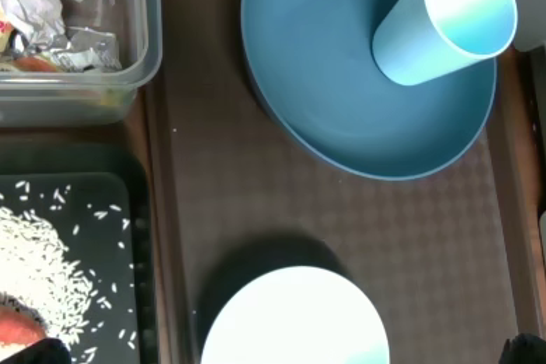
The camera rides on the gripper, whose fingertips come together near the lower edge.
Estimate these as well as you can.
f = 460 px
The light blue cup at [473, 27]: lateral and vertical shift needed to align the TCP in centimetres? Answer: Slide 13.8 centimeters right and 4.1 centimeters up.
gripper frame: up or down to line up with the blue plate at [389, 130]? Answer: Move the gripper down.
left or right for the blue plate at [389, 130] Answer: Pretty sure it's right.
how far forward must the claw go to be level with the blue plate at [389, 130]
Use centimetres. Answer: 27.7 centimeters from the fingertips.
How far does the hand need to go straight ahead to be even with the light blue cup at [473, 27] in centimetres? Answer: The light blue cup at [473, 27]: 27.8 centimeters.
